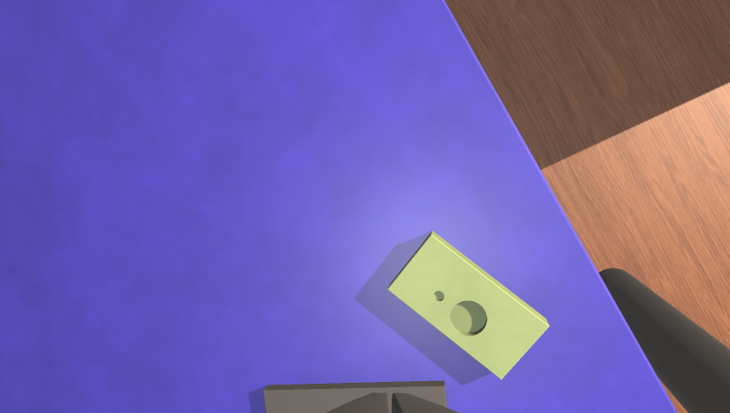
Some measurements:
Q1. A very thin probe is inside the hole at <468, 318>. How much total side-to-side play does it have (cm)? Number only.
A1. 3

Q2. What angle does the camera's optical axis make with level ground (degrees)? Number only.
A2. 78

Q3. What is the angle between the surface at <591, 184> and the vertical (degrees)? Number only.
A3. 90

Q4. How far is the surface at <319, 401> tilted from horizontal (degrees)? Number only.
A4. 0

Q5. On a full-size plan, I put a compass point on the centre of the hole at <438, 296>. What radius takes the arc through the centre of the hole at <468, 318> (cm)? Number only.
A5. 3

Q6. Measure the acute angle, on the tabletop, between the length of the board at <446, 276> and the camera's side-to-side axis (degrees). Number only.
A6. 37

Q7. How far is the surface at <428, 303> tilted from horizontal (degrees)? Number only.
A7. 0

